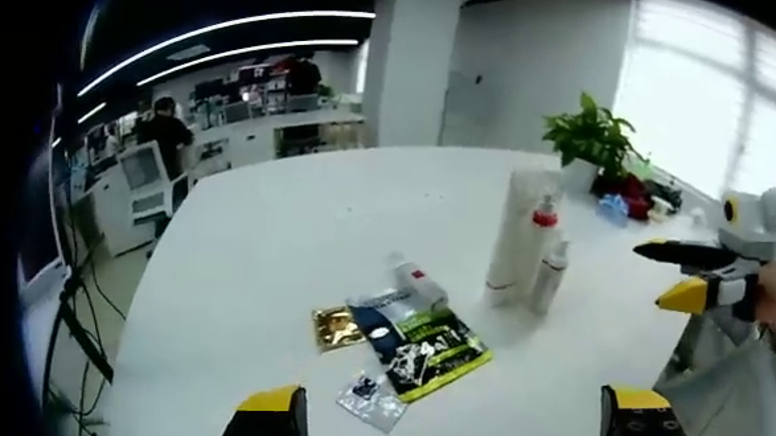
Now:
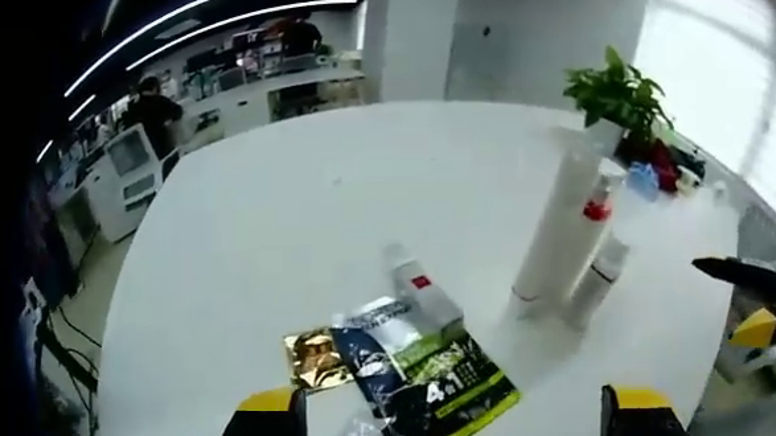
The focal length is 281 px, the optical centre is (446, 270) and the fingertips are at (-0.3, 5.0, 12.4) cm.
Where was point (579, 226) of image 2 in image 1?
[531, 231]
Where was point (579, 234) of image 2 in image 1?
[532, 237]
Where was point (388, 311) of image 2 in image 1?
[392, 297]
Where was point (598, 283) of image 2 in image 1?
[550, 274]
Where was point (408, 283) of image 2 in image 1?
[408, 276]
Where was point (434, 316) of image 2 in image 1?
[427, 298]
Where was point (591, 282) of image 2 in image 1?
[545, 274]
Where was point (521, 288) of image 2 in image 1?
[491, 280]
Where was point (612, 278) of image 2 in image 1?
[560, 267]
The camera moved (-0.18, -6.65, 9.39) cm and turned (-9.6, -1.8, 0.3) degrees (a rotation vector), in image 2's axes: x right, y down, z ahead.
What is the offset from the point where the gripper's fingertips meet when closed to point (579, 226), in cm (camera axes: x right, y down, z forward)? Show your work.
Match in image 1: (531, 231)
Lens distortion: small
With the camera's turn undone = (531, 231) rotated by (9.6, 1.8, -0.3) degrees = (544, 180)
Shift in y = 180 - 226 = -46 px
Pixels from centre = 180 - 270 = -90 px
Depth = (focal length × move down - pixels from centre × move ahead) / shift = (281 × (-6.65) - (-90) × 9.39) / (-46) = (-1868.65 - (-845.1)) / (-46) = -1023.55 / (-46) = 22.3 cm
Right of the camera ≈ 11.7 cm
Down from the camera ≈ -3.8 cm
From the fingertips = (right, down, depth) - fingertips = (11.7, -3.8, 22.3) - (-0.3, 5.0, 12.4) = (12.0, -8.8, 9.9) cm
Between the fingers? no
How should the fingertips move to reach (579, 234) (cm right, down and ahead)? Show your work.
Match in image 1: (532, 237)
Lens distortion: small
With the camera's turn undone = (532, 237) rotated by (9.6, 1.8, -0.3) degrees = (545, 187)
Shift in y = 187 - 234 = -47 px
Pixels from centre = 187 - 270 = -83 px
Depth = (focal length × move down - pixels from centre × move ahead) / shift = (281 × (-6.65) - (-83) × 9.39) / (-47) = (-1868.65 - (-779.37)) / (-47) = -1089.28 / (-47) = 23.2 cm
Right of the camera ≈ 12.0 cm
Down from the camera ≈ -3.3 cm
From the fingertips = (right, down, depth) - fingertips = (12.0, -3.3, 23.2) - (-0.3, 5.0, 12.4) = (12.3, -8.3, 10.8) cm
Between the fingers? no
